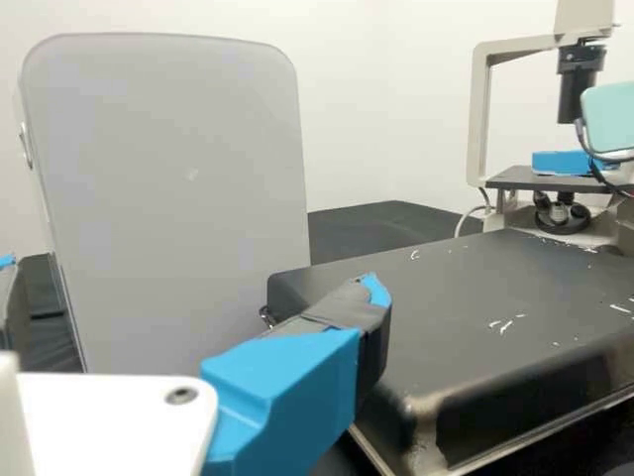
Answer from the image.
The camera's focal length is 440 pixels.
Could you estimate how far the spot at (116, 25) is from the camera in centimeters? 111.6 cm
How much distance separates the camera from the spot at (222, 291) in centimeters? 49.5 cm
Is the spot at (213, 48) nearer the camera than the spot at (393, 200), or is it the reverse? the spot at (213, 48)
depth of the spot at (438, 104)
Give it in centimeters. 131.7 cm
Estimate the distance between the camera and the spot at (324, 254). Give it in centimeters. 98.6 cm
